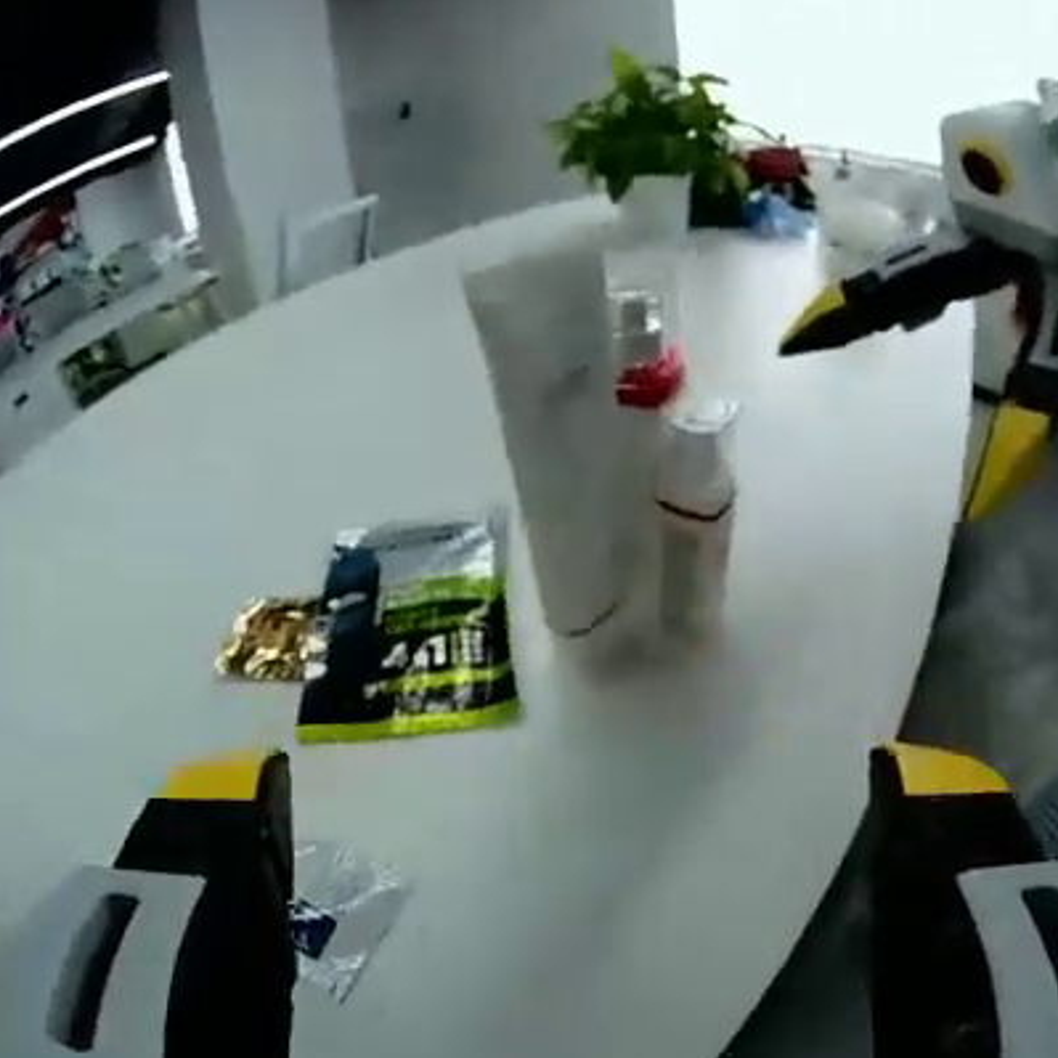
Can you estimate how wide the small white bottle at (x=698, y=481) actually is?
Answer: 3.0 cm
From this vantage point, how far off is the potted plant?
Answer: 80.1 cm
